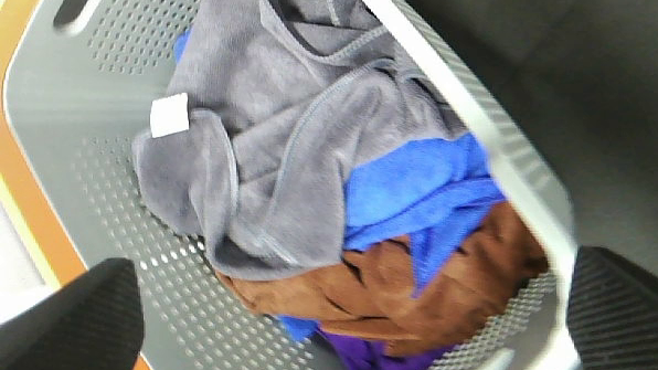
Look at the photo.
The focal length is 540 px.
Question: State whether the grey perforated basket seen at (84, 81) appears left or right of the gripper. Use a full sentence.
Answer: Horizontally, the grey perforated basket seen at (84, 81) is offset from the gripper to the left.

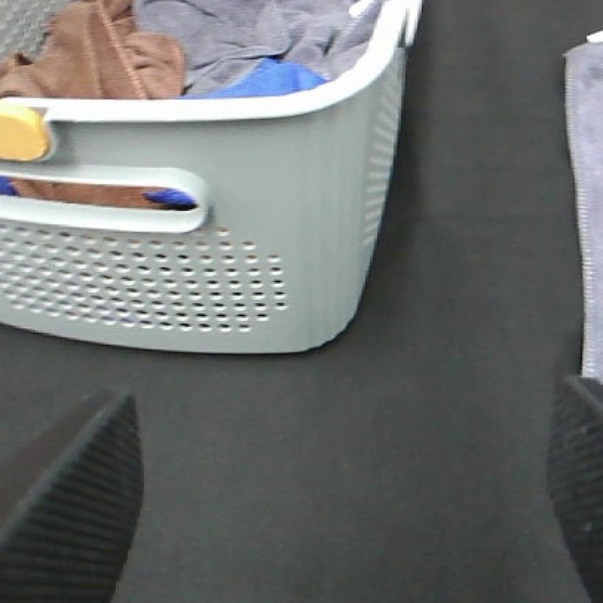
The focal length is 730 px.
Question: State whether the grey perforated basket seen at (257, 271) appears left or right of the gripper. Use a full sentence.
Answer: Horizontally, the grey perforated basket seen at (257, 271) is offset from the gripper to the left.

